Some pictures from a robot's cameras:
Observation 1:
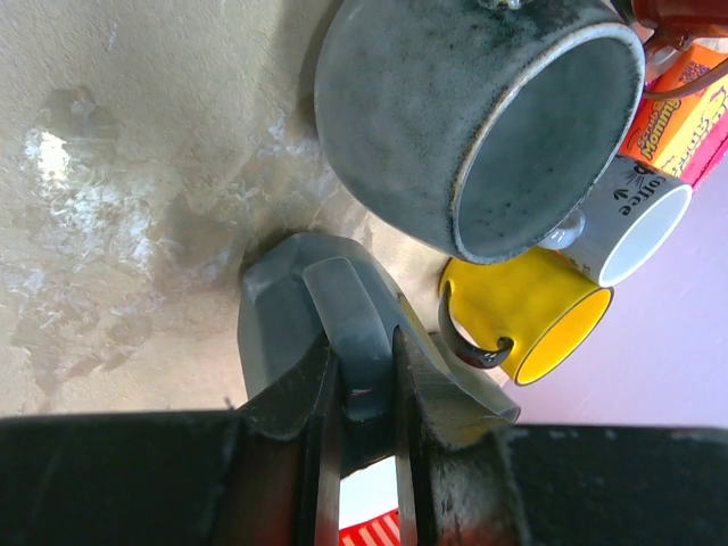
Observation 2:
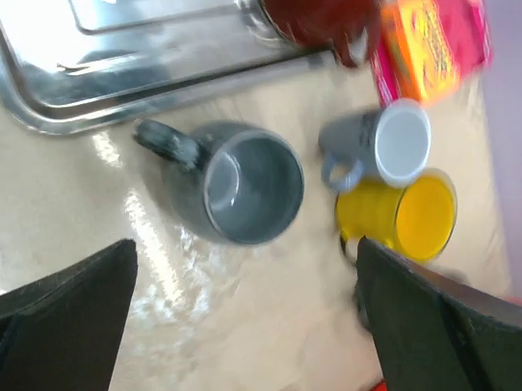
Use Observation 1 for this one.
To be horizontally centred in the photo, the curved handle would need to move left.
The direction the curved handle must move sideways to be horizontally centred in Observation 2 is right.
